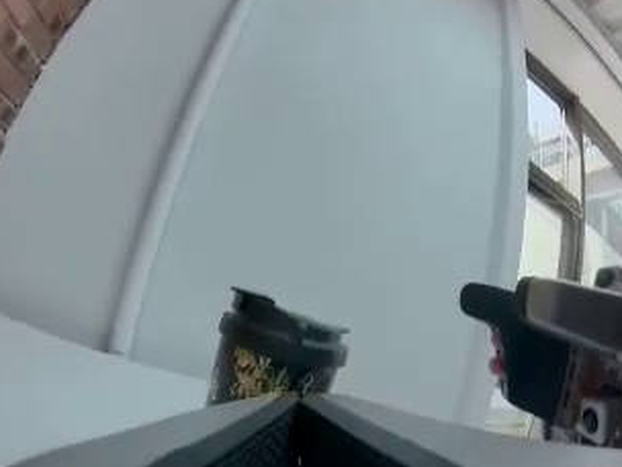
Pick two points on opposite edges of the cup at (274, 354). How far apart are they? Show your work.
True size ~ 7.8 cm
Endpoints: (218, 345), (343, 366)
Apparent size = sqrt((343 - 218)**2 + (366 - 345)**2) = 127 px
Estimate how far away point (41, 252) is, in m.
0.52
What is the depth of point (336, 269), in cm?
68.8
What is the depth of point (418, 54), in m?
0.81
